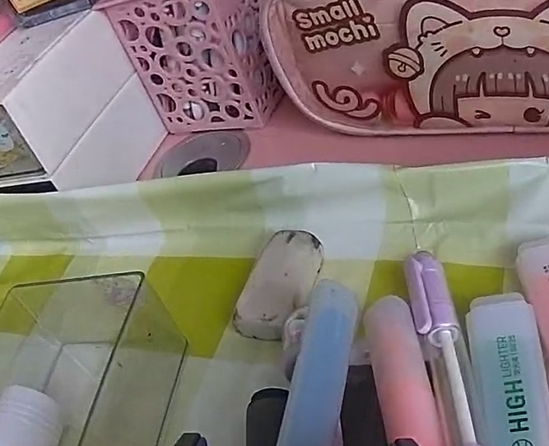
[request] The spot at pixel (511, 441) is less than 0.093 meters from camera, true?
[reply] No.
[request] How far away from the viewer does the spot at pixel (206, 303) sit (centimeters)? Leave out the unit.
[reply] 26.4
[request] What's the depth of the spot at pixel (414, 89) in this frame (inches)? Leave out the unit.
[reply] 10.7
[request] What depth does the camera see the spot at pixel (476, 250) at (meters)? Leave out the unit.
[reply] 0.235
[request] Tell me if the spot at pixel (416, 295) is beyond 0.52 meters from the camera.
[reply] No.
